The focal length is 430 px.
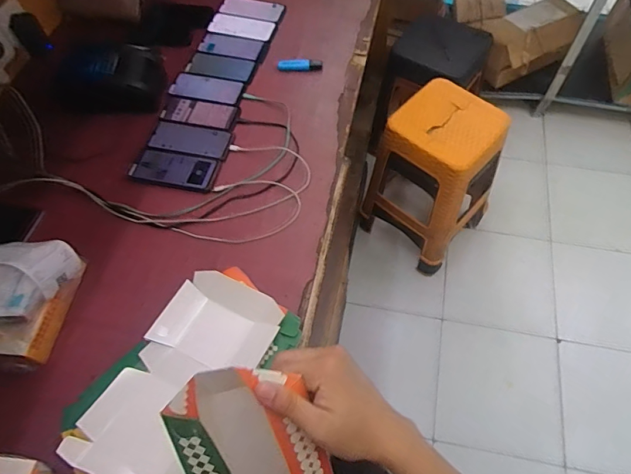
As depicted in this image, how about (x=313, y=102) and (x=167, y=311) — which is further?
(x=313, y=102)

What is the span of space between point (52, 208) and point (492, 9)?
201.5cm

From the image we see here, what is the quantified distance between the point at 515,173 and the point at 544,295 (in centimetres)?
48.4

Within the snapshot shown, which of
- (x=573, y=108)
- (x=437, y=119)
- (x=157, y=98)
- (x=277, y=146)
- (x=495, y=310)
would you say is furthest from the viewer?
(x=573, y=108)

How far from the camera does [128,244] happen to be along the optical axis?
2.720 ft

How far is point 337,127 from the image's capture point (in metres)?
0.93

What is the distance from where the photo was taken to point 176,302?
0.69 metres

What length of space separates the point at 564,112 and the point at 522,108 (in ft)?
0.72

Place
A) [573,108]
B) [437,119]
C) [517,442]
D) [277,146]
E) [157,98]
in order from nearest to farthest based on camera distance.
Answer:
1. [277,146]
2. [157,98]
3. [437,119]
4. [517,442]
5. [573,108]

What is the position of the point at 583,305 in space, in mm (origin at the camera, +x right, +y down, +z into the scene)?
(1073, 275, 1636)

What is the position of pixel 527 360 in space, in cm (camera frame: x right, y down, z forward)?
(78.1, 45.3, 151.9)

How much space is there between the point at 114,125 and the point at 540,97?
179.3cm

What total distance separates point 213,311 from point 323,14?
88.7cm

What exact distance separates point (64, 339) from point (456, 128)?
3.566 feet

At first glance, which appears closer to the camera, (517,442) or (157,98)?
(157,98)

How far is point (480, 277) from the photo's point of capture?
1.68 metres

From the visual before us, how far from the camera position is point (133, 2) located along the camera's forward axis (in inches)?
44.34

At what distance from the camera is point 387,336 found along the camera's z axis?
1.55 m

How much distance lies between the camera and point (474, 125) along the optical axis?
48.27 inches

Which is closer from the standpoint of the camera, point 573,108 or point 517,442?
point 517,442

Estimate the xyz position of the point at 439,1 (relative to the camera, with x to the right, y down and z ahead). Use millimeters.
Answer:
(626, -1189, 2113)

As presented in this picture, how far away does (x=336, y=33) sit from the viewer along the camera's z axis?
110.7cm

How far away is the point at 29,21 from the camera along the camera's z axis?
1077mm
